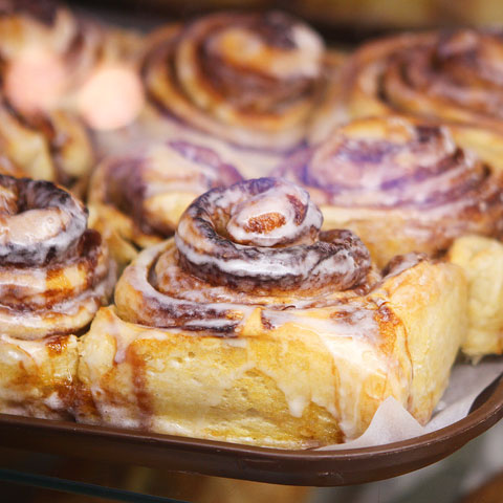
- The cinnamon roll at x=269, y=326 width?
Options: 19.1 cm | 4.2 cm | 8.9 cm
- 8.9 cm
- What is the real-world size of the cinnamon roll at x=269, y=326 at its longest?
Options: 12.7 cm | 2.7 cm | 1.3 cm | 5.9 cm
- 12.7 cm
